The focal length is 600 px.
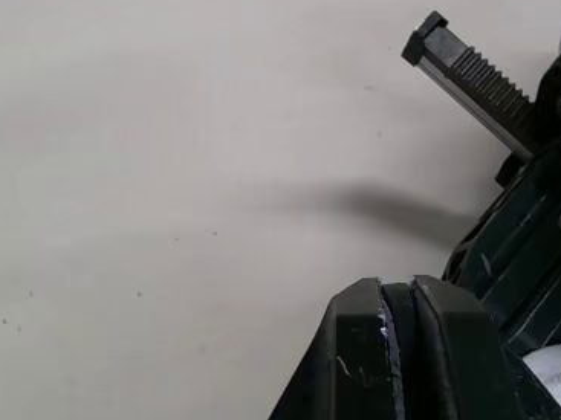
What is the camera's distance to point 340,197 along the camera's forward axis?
0.206 meters

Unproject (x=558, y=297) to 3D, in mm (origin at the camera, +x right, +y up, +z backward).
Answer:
(61, -19, -127)

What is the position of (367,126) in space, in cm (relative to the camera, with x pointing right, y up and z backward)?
(3.2, 3.1, -22.2)

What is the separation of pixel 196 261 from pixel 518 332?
10.6cm

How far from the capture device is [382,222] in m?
0.198

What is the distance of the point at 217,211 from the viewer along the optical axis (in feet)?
0.680

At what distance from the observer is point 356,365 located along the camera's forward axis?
67 millimetres

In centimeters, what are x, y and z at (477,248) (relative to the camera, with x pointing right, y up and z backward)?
(4.3, -0.8, -12.9)

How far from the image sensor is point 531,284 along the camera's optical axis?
5.04 inches

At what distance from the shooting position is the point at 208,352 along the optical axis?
17.7 centimetres

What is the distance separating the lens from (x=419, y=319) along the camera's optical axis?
0.261 ft

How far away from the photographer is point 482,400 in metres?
0.061

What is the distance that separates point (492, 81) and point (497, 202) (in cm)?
3.6

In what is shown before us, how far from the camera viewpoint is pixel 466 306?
0.076 m
